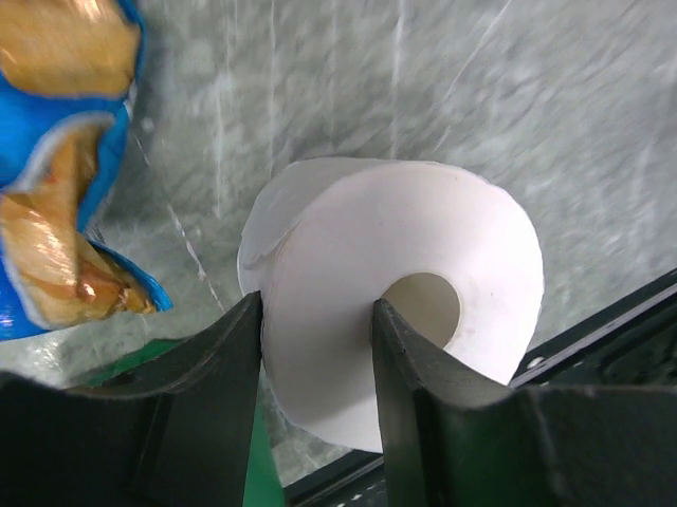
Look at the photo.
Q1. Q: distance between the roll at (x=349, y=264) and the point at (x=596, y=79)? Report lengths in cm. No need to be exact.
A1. They're about 27cm apart.

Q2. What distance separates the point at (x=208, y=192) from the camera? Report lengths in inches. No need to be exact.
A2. 9in.

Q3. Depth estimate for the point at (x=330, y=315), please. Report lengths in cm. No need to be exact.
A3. It's roughly 14cm from the lens.

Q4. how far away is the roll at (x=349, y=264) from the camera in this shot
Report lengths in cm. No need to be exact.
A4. Its depth is about 14cm.

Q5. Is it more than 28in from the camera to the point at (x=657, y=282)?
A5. No

